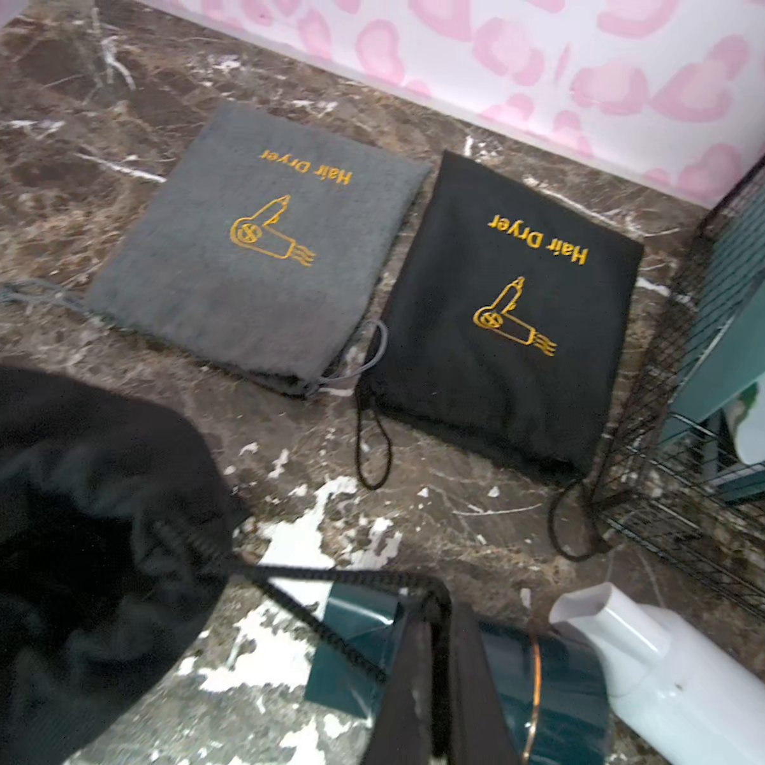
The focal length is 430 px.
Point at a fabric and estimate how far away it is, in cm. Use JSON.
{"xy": [243, 269], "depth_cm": 35.3}
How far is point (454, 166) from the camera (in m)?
0.395
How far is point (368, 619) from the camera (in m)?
0.232
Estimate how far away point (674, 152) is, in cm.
46.0
